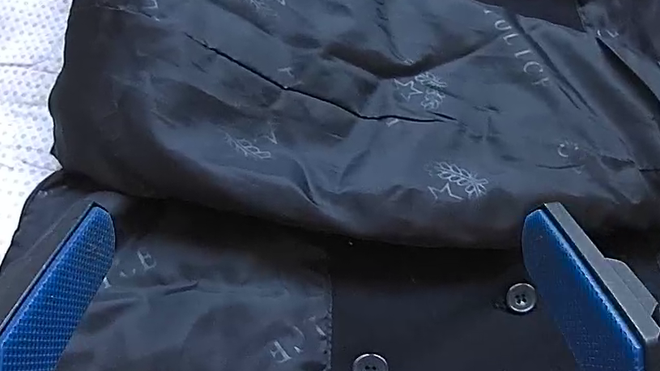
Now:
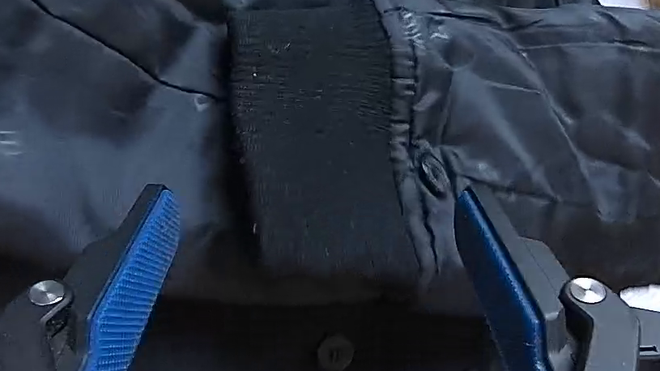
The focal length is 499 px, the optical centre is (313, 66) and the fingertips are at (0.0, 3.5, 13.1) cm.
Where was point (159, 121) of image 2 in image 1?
[363, 138]
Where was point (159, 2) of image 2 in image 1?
[349, 70]
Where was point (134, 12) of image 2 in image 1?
[334, 78]
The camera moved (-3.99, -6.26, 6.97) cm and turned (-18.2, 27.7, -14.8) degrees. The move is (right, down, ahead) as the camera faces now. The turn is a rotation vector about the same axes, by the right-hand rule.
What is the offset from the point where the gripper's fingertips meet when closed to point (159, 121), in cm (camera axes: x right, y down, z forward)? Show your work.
Match in image 1: (363, 138)
Lens distortion: small
Corrected for the turn = (363, 138) rotated by (18.2, -27.7, 14.8) degrees = (112, -47)
Disparity in y = -47 - 121 = -168 px
Pixels from centre = -47 - 66 = -113 px
Depth = (focal length * move down - pixels from centre * move ahead) / disparity = (499 * (-6.26) - (-113) * 6.97) / (-168) = (-3123.74 - (-787.61)) / (-168) = -2336.13 / (-168) = 13.9 cm
Right of the camera ≈ -4.5 cm
Down from the camera ≈ 1.6 cm
Offset = (right, down, depth) - fingertips = (-4.5, 1.6, 13.9) - (0.0, 3.5, 13.1) = (-4.5, -1.9, 0.8) cm
Between the fingers? maybe
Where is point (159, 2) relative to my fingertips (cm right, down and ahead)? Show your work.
Match in image 1: (349, 70)
Lens distortion: small
Corrected for the turn = (349, 70) rotated by (18.2, -27.7, 14.8) degrees = (112, -127)
Disparity in y = -127 - 2 = -129 px
Pixels from centre = -127 - 66 = -193 px
Depth = (focal length * move down - pixels from centre * move ahead) / disparity = (499 * (-6.26) - (-193) * 6.97) / (-129) = (-3123.74 - (-1345.21)) / (-129) = -1778.53 / (-129) = 13.8 cm
Right of the camera ≈ -4.4 cm
Down from the camera ≈ -1.8 cm
Offset = (right, down, depth) - fingertips = (-4.4, -1.8, 13.8) - (0.0, 3.5, 13.1) = (-4.4, -5.3, 0.7) cm
Between the fingers? no
